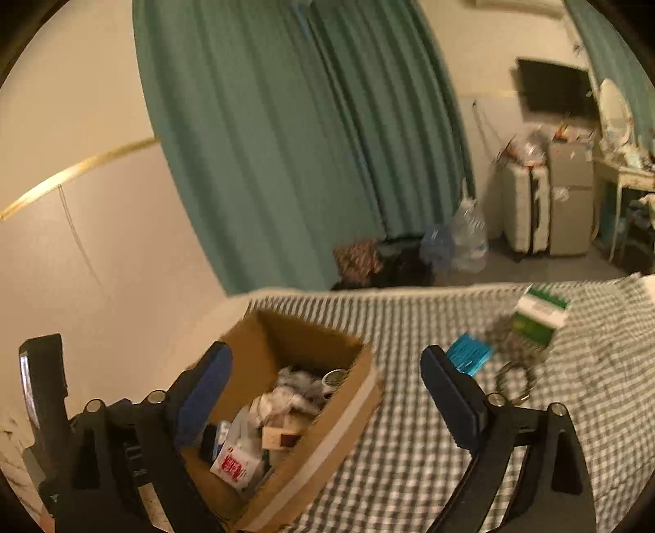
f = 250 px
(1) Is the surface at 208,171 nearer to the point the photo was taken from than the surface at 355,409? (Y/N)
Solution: N
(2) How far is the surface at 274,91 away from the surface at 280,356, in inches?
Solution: 49.2in
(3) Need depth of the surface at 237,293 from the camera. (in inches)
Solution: 37.1in
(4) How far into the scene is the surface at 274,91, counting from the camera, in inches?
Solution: 40.3in
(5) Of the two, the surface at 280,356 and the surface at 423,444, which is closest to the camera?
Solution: The surface at 423,444
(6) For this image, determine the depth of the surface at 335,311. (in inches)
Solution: 21.7in
